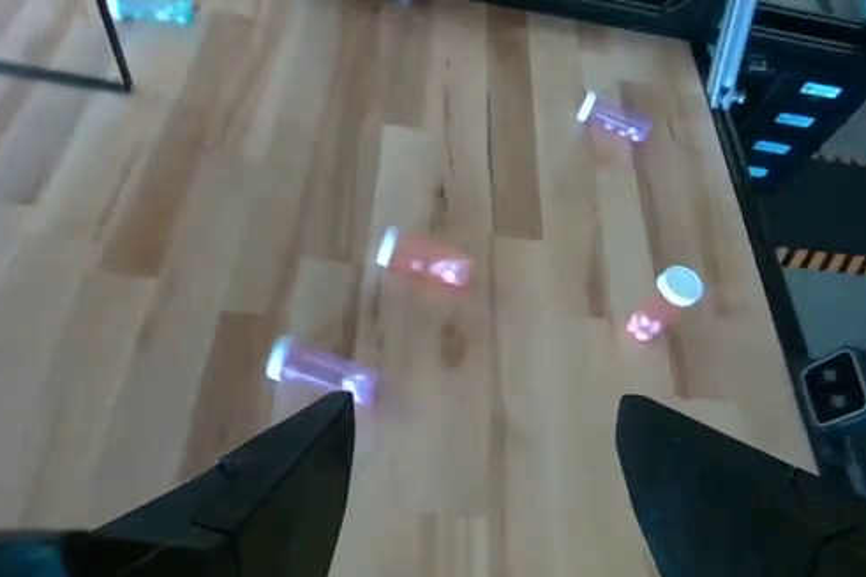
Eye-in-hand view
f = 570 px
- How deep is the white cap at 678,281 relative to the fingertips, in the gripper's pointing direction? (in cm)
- ~25.6 centimeters.
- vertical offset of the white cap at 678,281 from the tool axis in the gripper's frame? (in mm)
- 45 millimeters down.
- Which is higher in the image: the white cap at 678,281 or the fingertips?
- The white cap at 678,281.
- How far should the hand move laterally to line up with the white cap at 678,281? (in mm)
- 138 millimeters right.
